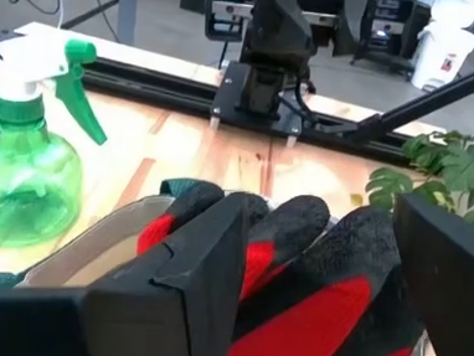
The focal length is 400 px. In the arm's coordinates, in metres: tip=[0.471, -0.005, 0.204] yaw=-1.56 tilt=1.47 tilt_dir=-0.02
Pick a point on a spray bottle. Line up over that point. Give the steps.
Spray bottle: pixel (20, 165)
Where the gripper would land: (270, 352)
Error right in the picture ≈ -0.178 m
Error up in the picture ≈ 0.167 m
Picture right, in the arm's axes = (cos(yaw), sin(yaw)) = (cos(-1.56), sin(-1.56)) = (0.011, -1.000)
Picture up, in the arm's axes = (-sin(yaw), cos(yaw)) = (1.000, 0.011)
Move = error right * picture right + error up * picture up = -0.178 * (0.011, -1.000) + 0.167 * (1.000, 0.011) = (0.165, 0.180) m
Goal = tip + move = (0.471, -0.005) + (0.165, 0.180) = (0.636, 0.175) m
Distance to move = sqrt(0.165^2 + 0.180^2) = 0.244 m
Already lined up (within 0.02 m)? 0.244 >= 0.02, so no
